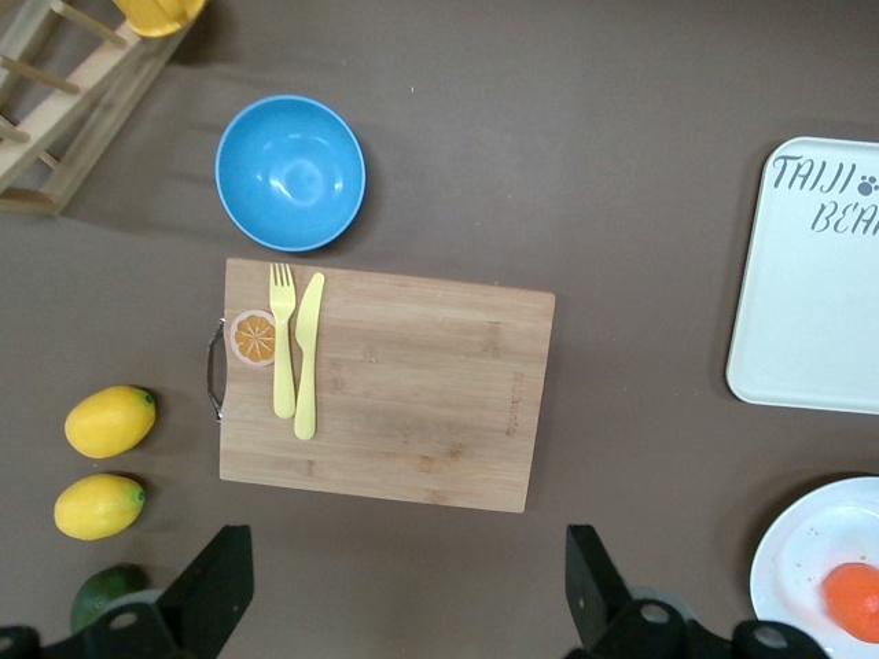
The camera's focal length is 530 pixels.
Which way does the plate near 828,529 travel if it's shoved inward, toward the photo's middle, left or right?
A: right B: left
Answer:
B
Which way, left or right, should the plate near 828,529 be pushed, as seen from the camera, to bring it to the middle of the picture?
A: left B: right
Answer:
A
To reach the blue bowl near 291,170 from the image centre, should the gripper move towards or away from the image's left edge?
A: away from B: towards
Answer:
B
